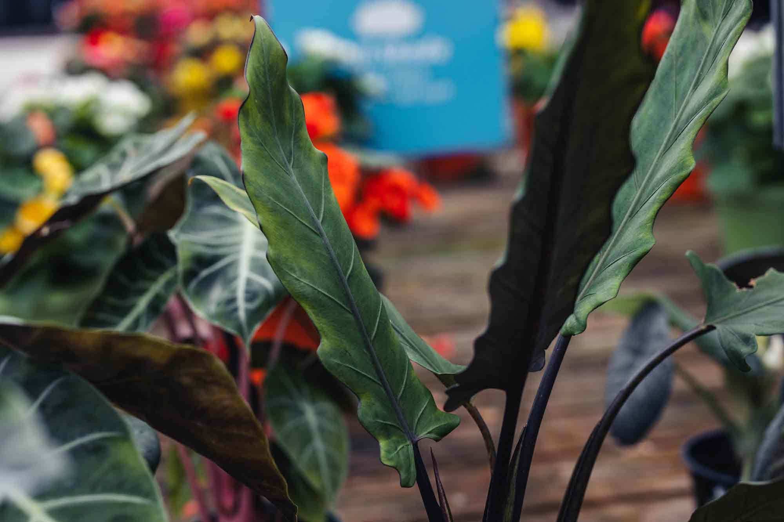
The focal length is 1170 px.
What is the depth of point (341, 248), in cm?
79.2
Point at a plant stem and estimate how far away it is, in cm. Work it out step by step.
Position in the image: (606, 423)
Endpoints: (557, 520), (700, 324)
Span in the image = √((700 - 557)² + (520 - 324)²) = 243 px
Physical span ≈ 17.7 cm
Distance = focal length × physical span / span in the image = 1170 × 17.7 / 243 = 85.2 cm
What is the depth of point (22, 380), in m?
0.766
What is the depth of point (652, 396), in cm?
101.8
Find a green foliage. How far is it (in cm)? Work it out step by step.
Position in the image: (327, 261)
Endpoints: (254, 20), (411, 483)
Span in the image = √((411 - 254)² + (483 - 20)²) = 489 px
Physical span ≈ 32.7 cm
Distance = focal length × physical span / span in the image = 1170 × 32.7 / 489 = 78.2 cm
